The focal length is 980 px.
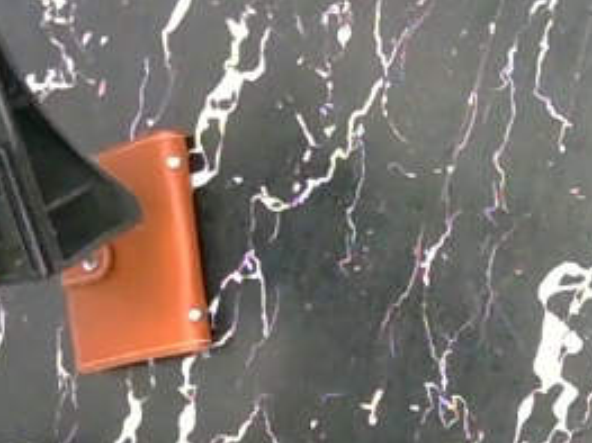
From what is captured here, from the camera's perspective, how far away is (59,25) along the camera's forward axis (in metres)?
0.533

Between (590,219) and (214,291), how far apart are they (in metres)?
0.181

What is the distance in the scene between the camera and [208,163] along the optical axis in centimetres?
47.6

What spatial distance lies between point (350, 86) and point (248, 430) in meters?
0.163

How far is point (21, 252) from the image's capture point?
14.39 inches

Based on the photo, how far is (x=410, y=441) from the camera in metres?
0.407

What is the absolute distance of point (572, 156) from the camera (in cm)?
38.3

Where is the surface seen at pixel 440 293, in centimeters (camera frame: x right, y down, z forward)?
(6.1, 3.1, 40.7)

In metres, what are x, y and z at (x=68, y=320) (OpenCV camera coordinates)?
(-0.117, 0.052, 0.514)

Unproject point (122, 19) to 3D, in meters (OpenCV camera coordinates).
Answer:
(-0.085, -0.099, 0.511)

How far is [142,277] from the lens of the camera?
47.2 cm

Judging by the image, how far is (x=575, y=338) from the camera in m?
0.375

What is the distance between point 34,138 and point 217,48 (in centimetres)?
12.4

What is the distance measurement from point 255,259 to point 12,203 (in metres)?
0.129

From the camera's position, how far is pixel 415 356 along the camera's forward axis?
0.410 m

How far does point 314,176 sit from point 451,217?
2.74 inches

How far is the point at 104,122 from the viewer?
512mm

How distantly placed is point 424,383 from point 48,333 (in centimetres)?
21.7
